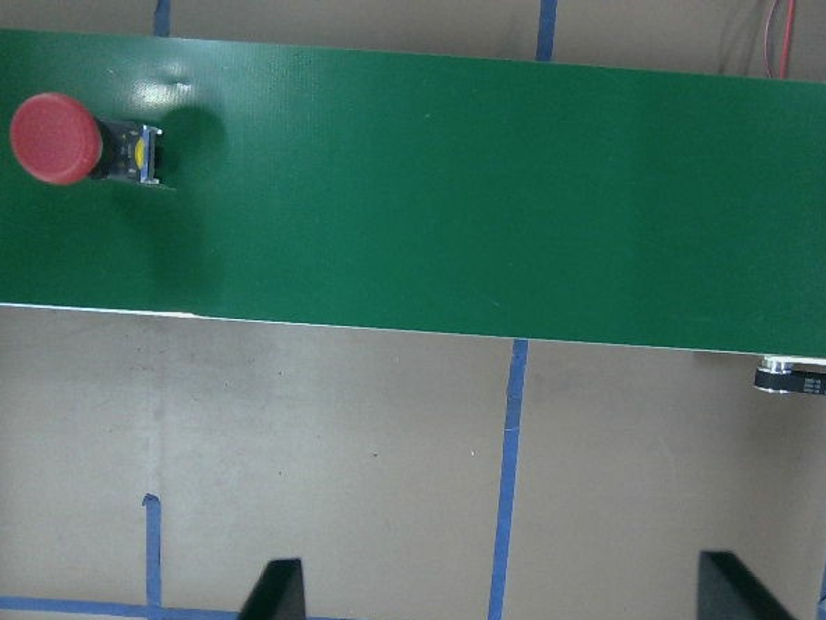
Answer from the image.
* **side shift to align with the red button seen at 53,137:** 18.7 centimetres left
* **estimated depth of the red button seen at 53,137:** 28.3 centimetres
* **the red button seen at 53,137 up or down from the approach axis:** up
